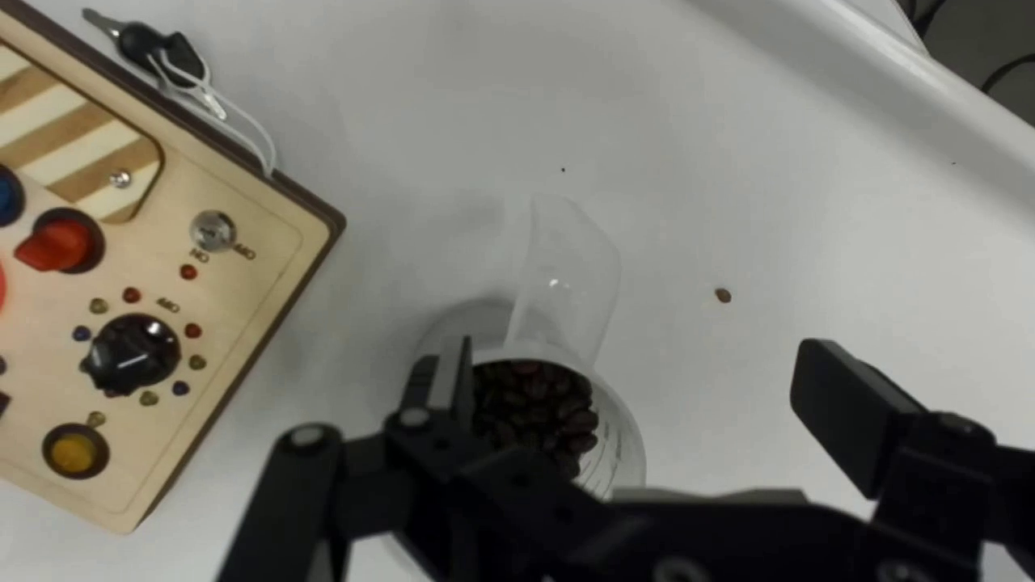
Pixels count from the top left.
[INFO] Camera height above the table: 0.244 meters
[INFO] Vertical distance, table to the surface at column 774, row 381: 0.000 meters
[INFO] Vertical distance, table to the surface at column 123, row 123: 0.035 meters
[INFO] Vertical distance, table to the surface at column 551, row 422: 0.048 meters
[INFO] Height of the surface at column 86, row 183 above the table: 0.036 meters
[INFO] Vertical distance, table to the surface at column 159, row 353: 0.039 meters
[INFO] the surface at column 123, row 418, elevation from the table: 0.031 meters
